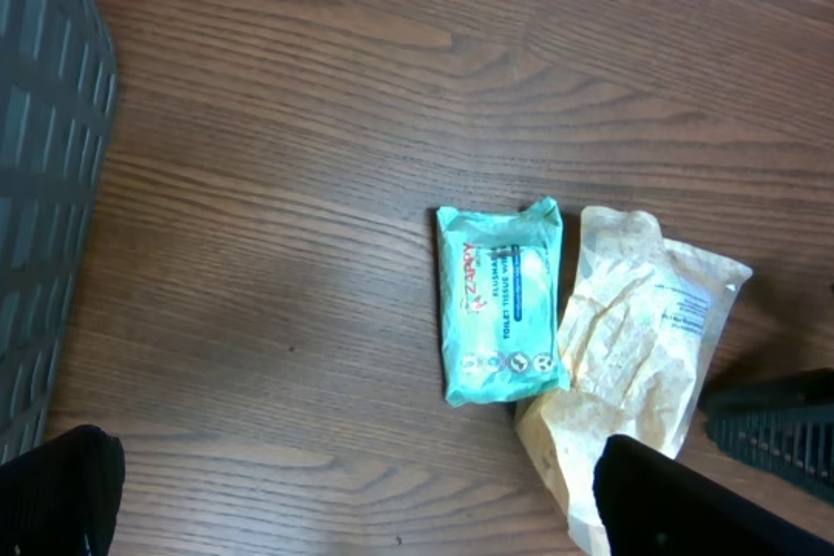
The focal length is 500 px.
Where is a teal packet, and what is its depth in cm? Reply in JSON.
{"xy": [498, 247], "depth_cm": 30.8}
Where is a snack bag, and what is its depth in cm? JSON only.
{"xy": [655, 286], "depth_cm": 30.0}
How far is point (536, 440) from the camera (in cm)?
32.2
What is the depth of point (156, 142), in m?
0.304
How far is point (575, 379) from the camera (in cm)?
31.9
